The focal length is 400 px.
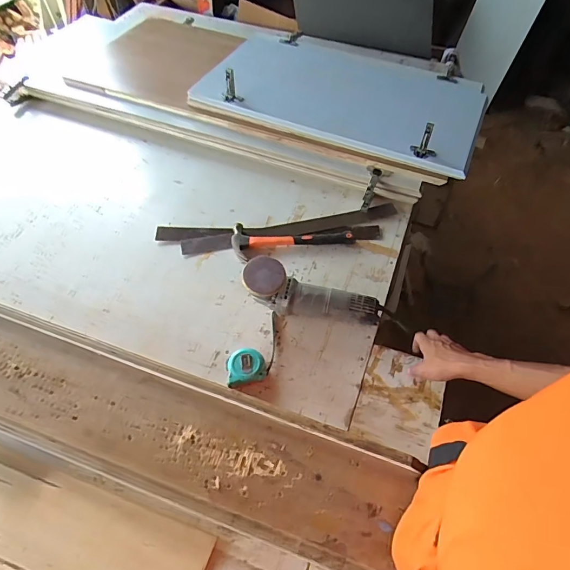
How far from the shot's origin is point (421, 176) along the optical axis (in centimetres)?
97.9

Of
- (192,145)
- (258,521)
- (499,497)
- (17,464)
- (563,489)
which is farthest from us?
(192,145)

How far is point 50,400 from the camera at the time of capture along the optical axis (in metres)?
0.700

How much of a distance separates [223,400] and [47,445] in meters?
0.271

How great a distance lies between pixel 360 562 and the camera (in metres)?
0.549

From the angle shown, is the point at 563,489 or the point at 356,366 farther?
the point at 356,366

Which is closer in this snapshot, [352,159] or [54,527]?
[54,527]

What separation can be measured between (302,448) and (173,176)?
2.551ft

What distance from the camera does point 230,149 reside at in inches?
43.46

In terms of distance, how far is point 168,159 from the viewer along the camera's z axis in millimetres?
1139

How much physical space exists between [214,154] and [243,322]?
1.797ft

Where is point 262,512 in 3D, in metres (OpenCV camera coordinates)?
(-0.033, 0.338, 0.587)

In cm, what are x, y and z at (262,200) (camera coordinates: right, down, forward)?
(-5.5, -21.4, 101.9)

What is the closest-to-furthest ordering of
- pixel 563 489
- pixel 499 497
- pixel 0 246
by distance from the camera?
pixel 563 489, pixel 499 497, pixel 0 246

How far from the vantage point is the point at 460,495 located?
1.313 ft

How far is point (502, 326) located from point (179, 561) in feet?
5.062

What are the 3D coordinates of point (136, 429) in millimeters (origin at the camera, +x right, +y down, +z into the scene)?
(-242, 237, 667)

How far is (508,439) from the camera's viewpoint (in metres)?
0.355

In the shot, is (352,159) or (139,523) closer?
(139,523)

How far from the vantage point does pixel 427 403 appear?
694 mm

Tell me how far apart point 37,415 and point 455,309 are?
1.543 m

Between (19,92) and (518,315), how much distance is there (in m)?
1.981

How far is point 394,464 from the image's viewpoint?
0.613 metres
